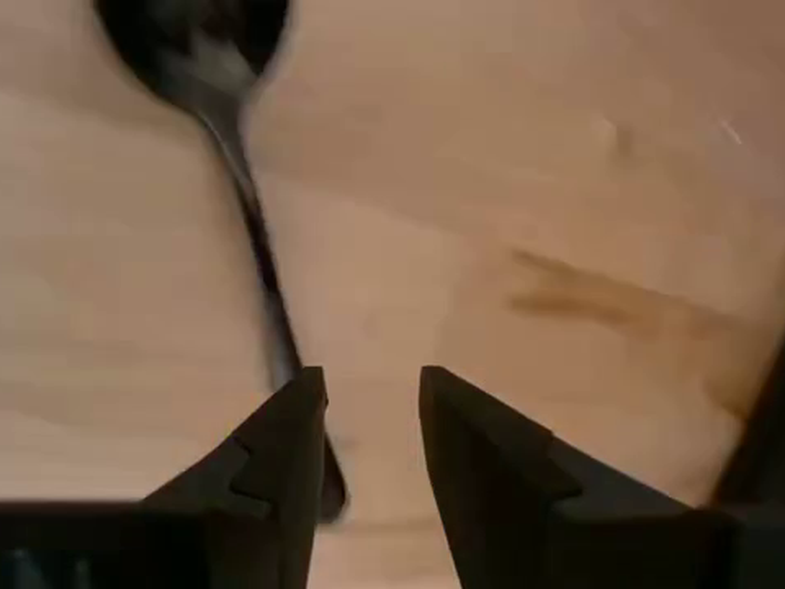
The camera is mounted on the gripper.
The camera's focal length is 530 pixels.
1. Can you see the spoon?
yes
